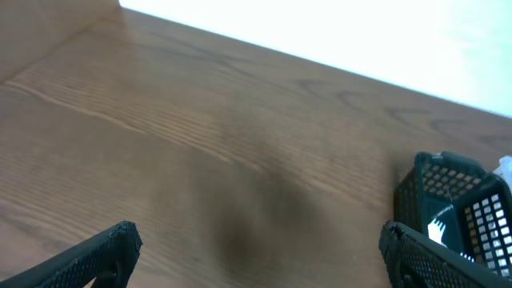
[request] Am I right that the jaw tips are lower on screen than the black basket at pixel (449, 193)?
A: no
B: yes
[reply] B
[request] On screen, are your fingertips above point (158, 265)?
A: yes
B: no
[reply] A
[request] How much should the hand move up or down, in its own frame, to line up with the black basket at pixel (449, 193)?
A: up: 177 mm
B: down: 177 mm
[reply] B
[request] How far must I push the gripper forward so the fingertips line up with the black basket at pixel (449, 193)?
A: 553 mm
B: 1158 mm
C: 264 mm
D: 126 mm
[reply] C
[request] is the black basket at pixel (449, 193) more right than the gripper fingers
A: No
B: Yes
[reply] B
